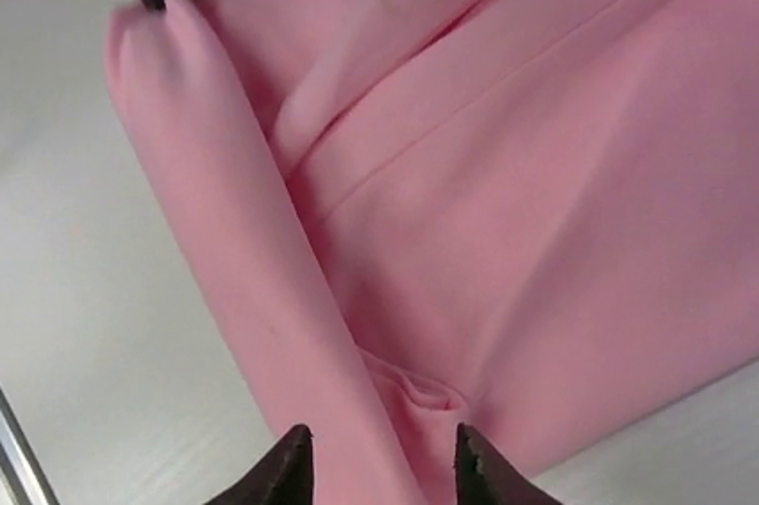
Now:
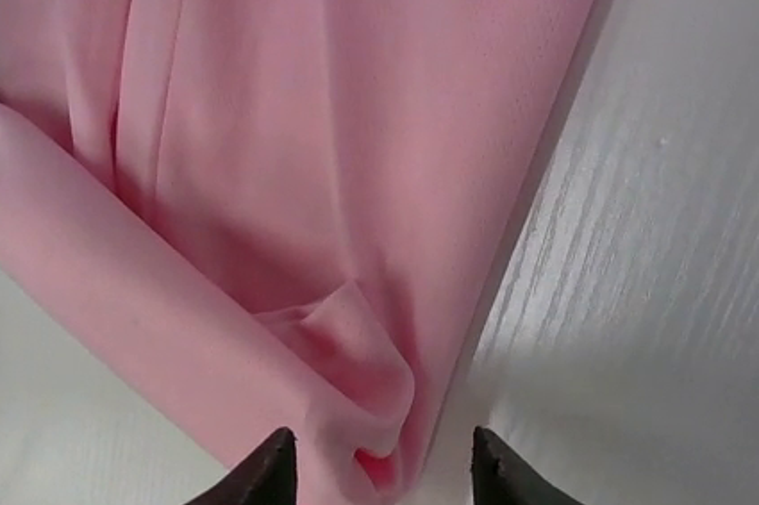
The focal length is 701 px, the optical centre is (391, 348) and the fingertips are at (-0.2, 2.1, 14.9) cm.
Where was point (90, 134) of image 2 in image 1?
[307, 132]
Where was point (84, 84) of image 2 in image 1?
[333, 93]
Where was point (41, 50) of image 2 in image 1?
[292, 12]
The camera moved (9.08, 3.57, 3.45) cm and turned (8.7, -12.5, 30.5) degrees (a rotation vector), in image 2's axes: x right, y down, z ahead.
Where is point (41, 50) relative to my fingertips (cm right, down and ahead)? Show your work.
Same point in image 1: (292, 12)
Lens distortion: small
Without the rotation = (292, 12) rotated by (-8.7, 12.5, -30.5) degrees = (322, 188)
Shift in x = 322 − 41 = 281 px
Pixels from centre = 322 − 391 = -69 px
Depth = (focal length × move right − pixels from centre × move ahead) ÷ shift = (701 × 9.08 − (-69) × 3.45) ÷ 281 = (6365.08 − (-238.05)) ÷ 281 = 6603.13 ÷ 281 = 23.5 cm
Right of the camera ≈ -11.9 cm
Down from the camera ≈ -10.1 cm
From the fingertips = (right, down, depth) − fingertips = (-11.9, -10.1, 23.5) − (-0.2, 2.1, 14.9) = (-11.7, -12.2, 8.6) cm
If I closed now, would that point be between the fingertips? no
